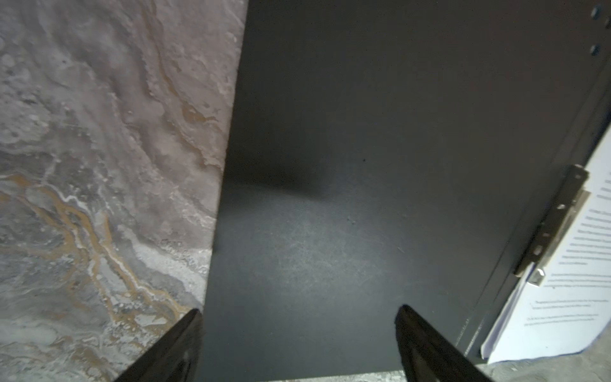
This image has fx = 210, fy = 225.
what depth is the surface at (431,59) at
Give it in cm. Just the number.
11.9
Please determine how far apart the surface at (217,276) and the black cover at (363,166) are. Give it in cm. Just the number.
10.7
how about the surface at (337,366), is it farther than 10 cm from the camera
yep
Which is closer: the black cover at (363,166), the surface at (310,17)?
surface at (310,17)
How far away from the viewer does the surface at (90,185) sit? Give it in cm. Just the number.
10.0
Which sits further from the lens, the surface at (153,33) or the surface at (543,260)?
surface at (543,260)
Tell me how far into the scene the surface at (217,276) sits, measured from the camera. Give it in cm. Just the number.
12.9
